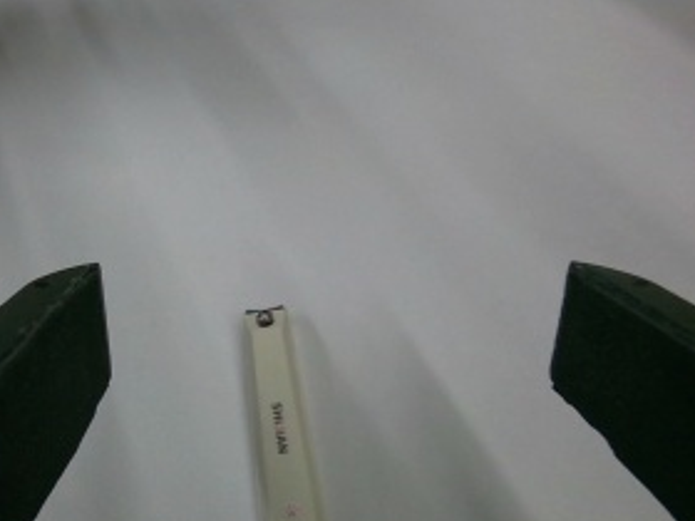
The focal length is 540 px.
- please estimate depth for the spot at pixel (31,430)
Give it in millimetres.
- 66 mm
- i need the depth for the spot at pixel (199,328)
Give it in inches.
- 5.9 in
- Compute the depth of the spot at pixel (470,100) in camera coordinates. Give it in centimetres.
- 20.6 cm
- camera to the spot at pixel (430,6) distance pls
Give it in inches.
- 9.3 in
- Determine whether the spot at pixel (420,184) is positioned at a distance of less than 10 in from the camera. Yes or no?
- yes
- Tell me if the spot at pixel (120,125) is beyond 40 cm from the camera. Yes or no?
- no
